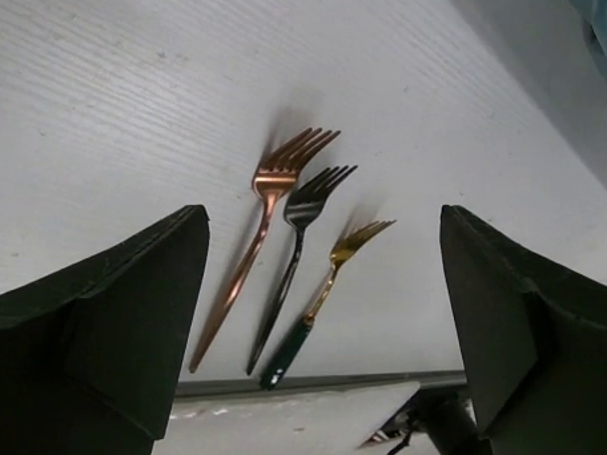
Input: Can you tell which is nearer the fingertips, the dark-handled utensil at pixel (305, 204) or the gold fork at pixel (346, 245)?
Options: the gold fork | the dark-handled utensil
Output: the dark-handled utensil
